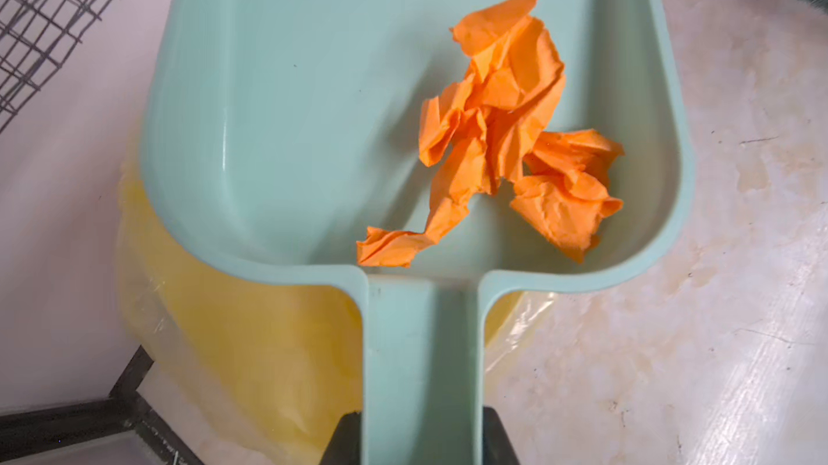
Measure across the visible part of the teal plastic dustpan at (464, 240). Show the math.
Actual span: about 11.7 cm
Endpoints: (165, 222), (664, 252)
Span in pixels = sqrt((664 - 165)^2 + (252 - 222)^2) = 500 px
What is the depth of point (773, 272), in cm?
37.6
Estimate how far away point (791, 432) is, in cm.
34.1
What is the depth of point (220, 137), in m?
0.125
